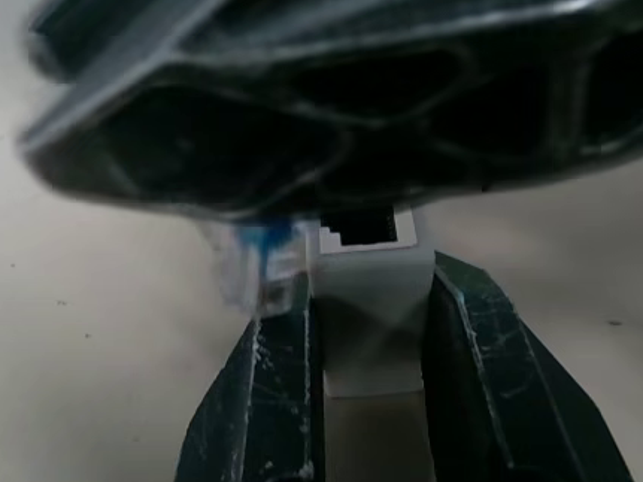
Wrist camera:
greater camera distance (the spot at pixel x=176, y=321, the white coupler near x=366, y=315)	the spot at pixel x=176, y=321
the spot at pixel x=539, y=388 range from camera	6 centimeters
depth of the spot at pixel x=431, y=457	8 centimeters
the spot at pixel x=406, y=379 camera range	9 centimeters
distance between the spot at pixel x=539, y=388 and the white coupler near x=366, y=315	3 centimeters
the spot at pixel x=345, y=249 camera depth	8 centimeters
